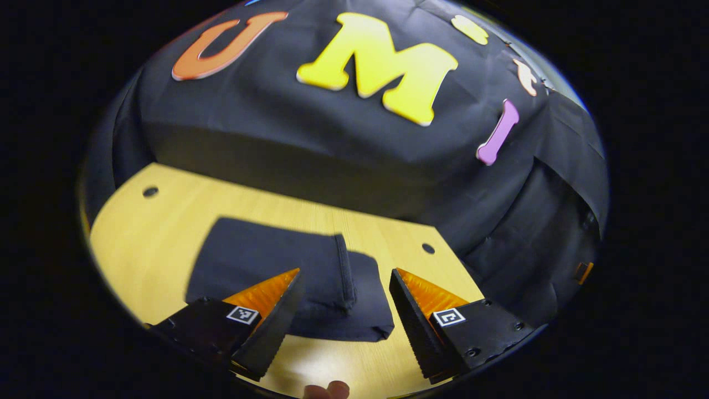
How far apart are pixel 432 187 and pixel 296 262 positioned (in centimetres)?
43.6

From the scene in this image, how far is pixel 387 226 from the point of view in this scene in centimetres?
56.2

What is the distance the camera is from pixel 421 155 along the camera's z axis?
0.411 meters

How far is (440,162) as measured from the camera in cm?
43.2

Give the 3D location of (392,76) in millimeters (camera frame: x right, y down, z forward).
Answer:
(84, -304, 279)

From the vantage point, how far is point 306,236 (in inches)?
15.96

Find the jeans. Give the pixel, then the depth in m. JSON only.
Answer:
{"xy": [277, 266], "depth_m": 0.298}

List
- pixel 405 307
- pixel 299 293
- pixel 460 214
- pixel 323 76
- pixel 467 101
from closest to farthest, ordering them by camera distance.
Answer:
pixel 405 307 < pixel 299 293 < pixel 323 76 < pixel 467 101 < pixel 460 214

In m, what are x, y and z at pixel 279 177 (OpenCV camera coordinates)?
(-0.180, -0.072, 0.404)

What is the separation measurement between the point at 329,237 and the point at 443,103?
0.475 m

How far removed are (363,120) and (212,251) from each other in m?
0.431

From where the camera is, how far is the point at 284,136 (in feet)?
1.098

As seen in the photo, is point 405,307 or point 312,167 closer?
point 405,307

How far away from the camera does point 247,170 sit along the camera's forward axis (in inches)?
14.86

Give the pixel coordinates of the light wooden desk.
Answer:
(149, 238)

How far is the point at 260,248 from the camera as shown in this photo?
317 millimetres

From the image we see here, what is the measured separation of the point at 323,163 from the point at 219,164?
0.915 feet

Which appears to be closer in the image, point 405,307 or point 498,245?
point 405,307

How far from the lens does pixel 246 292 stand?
0.093 metres
